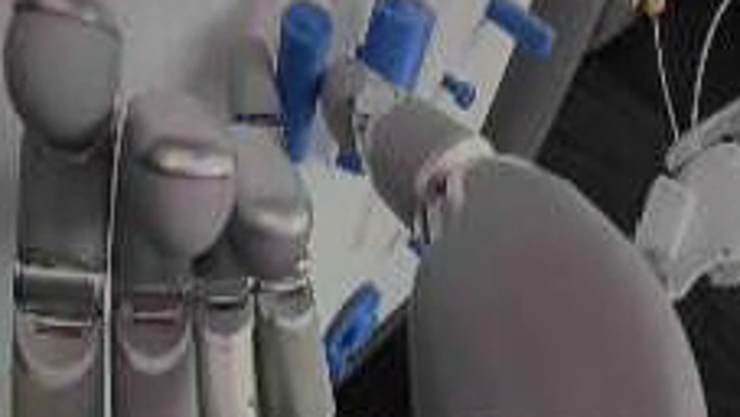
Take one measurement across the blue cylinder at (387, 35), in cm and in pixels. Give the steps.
True size ≈ 2.3 cm
Endpoints: (366, 29), (425, 47)
Size in the image = √((425 − 366)² + (47 − 29)²) = 62 px
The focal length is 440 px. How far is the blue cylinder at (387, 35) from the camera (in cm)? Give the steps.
Depth = focal length × true size / size in the image = 440 × 2.3 / 62 = 16.3 cm
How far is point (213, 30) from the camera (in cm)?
13.4
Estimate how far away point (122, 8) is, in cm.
10.8
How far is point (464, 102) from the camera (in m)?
0.251
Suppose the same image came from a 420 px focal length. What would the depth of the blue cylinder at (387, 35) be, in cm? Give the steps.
Depth = focal length × true size / size in the image = 420 × 2.3 / 62 = 15.6 cm
